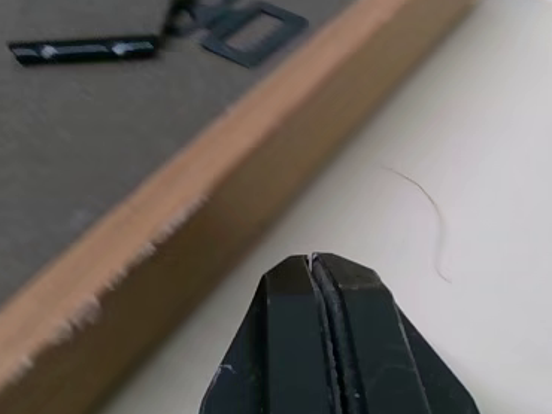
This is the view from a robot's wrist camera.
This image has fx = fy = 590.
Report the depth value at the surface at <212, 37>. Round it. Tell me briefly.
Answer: Maybe 13 cm.
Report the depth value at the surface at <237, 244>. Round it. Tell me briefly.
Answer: Maybe 11 cm.
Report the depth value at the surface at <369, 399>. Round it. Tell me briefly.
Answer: Maybe 6 cm.
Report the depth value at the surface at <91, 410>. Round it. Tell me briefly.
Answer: Maybe 10 cm.
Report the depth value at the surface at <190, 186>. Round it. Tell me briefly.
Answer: Maybe 10 cm.
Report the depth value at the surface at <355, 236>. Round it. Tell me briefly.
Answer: Maybe 12 cm.
